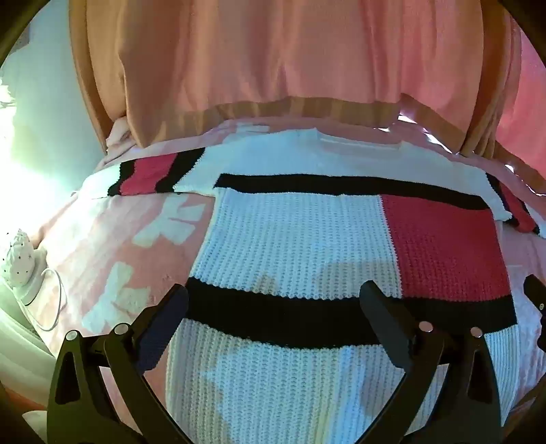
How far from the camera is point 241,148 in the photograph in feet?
1.225

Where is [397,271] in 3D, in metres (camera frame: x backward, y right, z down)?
(-0.190, 0.130, 0.051)

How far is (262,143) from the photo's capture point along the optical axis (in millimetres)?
380

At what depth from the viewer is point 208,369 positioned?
141 millimetres

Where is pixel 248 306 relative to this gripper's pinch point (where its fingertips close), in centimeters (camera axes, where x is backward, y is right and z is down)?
(-4.9, -2.2, 4.1)

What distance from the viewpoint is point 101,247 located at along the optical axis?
0.806ft

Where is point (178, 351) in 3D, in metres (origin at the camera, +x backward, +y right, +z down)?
(-0.152, -0.086, 0.118)

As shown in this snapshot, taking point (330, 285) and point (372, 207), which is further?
point (372, 207)

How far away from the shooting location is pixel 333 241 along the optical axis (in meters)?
0.223

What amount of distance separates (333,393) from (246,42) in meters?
0.535

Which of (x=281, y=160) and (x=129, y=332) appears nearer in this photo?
(x=129, y=332)

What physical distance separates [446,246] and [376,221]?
10.7 centimetres

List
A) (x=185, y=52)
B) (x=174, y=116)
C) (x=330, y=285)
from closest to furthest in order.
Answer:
(x=330, y=285), (x=185, y=52), (x=174, y=116)

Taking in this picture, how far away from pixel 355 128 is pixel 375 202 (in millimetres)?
268

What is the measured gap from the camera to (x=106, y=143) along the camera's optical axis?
1.405 feet

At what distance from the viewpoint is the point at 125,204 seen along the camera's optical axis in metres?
0.313

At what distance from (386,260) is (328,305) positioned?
0.083 meters

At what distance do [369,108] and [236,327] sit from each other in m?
0.507

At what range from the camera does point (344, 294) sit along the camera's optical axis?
18.0 cm

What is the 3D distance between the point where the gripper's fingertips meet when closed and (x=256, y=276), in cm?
7.4

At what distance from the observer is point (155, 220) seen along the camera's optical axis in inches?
10.96

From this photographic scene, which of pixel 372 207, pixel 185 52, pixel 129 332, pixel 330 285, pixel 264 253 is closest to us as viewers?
pixel 129 332

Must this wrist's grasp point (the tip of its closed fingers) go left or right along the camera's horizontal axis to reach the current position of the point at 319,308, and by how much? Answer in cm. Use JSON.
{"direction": "right", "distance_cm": 4.1}

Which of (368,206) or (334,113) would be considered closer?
(368,206)

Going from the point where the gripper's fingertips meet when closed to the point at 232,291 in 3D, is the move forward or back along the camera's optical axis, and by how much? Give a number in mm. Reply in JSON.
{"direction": "forward", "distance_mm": 59}

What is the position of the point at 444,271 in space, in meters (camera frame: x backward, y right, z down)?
(-0.181, 0.198, 0.057)

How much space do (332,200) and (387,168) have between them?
0.474 ft
